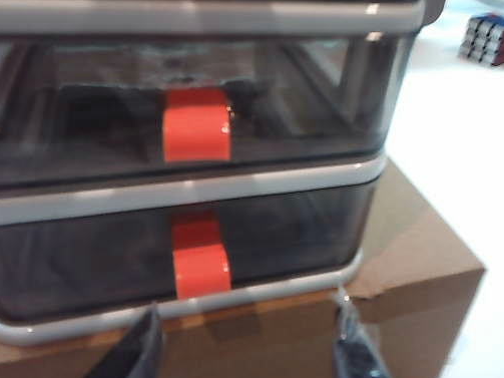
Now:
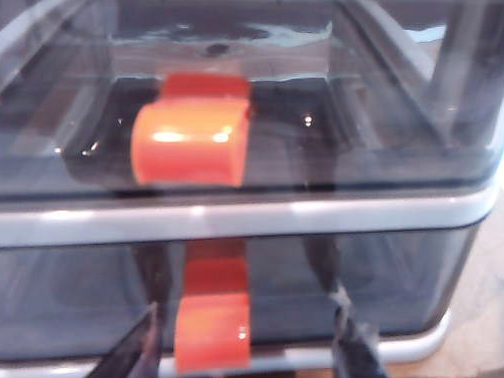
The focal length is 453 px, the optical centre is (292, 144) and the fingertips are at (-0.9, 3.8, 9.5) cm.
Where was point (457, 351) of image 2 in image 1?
[368, 277]
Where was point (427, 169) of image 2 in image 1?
[340, 146]
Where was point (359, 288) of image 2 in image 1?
[296, 238]
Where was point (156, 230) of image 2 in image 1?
[161, 199]
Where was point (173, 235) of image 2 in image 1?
[173, 202]
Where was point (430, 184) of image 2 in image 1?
[343, 156]
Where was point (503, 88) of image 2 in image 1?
[384, 92]
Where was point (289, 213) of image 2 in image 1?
[252, 181]
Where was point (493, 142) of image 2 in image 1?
[382, 126]
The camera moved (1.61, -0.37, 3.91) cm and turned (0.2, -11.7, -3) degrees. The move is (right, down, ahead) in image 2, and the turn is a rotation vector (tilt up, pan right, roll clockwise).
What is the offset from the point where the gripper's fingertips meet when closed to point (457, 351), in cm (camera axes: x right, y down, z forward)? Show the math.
Match in image 1: (368, 277)
Lens distortion: small
Without the rotation = (368, 277) rotated by (-0.2, 11.7, 3) degrees = (460, 293)
Parallax in y = 293 - 351 = -58 px
Pixels from centre = 293 - 144 = 149 px
Depth = (focal length * move down - pixels from centre * move ahead) / parallax = (453 * (-0.37) - 149 * 3.91) / (-58) = (-167.61 - 582.59) / (-58) = -750.2 / (-58) = 12.9 cm
Right of the camera = (x - centre x) * depth / focal length = (457 - 292) * 12.9 / 453 = 4.7 cm
Down from the camera = (y - centre y) * depth / focal length = (351 - 144) * 12.9 / 453 = 5.9 cm
From the fingertips = (right, down, depth) - fingertips = (4.7, 5.9, 12.9) - (-0.9, 3.8, 9.5) = (5.6, 2.1, 3.4) cm
Between the fingers? no
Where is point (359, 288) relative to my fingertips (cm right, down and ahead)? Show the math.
Match in image 1: (296, 238)
Lens distortion: small
Without the rotation = (296, 238) rotated by (-0.2, 11.7, 3) degrees = (385, 244)
Parallax in y = 244 - 288 = -44 px
Pixels from centre = 244 - 144 = 100 px
Depth = (focal length * move down - pixels from centre * move ahead) / parallax = (453 * (-0.37) - 100 * 3.91) / (-44) = (-167.61 - 391) / (-44) = -558.61 / (-44) = 12.7 cm
Right of the camera = (x - centre x) * depth / focal length = (359 - 292) * 12.7 / 453 = 1.9 cm
Down from the camera = (y - centre y) * depth / focal length = (288 - 144) * 12.7 / 453 = 4.0 cm
From the fingertips = (right, down, depth) - fingertips = (1.9, 4.0, 12.7) - (-0.9, 3.8, 9.5) = (2.8, 0.2, 3.2) cm
Between the fingers? no
